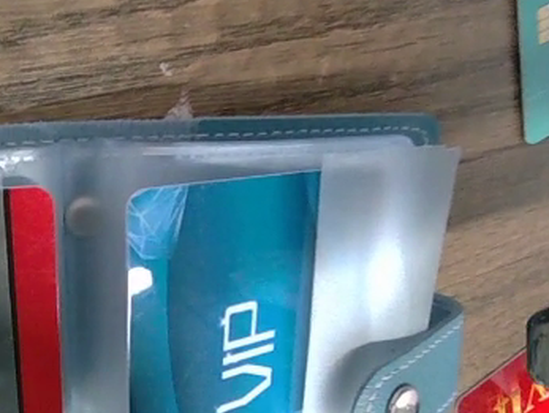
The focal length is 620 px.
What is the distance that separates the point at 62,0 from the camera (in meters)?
0.10

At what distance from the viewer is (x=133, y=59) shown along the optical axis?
0.10 m

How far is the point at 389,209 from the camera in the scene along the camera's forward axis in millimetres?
118

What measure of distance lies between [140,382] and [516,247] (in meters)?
0.12

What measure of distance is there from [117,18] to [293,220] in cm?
4.4

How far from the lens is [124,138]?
0.339ft

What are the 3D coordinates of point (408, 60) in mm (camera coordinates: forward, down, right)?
(138, -30, 27)

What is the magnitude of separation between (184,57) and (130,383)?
5.6cm

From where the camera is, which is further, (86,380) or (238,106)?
(238,106)

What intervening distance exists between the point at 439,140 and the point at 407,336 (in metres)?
0.05

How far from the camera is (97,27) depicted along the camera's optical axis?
99 mm

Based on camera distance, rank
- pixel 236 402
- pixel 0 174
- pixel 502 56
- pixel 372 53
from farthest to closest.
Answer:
pixel 502 56 → pixel 372 53 → pixel 236 402 → pixel 0 174

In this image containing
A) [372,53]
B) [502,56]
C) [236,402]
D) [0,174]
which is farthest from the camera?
[502,56]

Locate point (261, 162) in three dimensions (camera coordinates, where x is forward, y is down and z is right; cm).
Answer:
(10.0, -0.7, -0.2)

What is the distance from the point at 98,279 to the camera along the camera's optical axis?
0.09 meters

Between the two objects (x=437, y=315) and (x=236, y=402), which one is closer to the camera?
(x=236, y=402)

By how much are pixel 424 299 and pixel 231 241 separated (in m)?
0.05

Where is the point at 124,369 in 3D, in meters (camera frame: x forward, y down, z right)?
(0.093, 0.025, -0.023)

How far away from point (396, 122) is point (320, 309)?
47 millimetres

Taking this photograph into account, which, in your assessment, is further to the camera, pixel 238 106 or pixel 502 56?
pixel 502 56

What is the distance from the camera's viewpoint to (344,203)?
11.2 centimetres

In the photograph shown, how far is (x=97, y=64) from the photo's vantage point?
0.10 m

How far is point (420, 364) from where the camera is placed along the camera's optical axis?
0.13 m
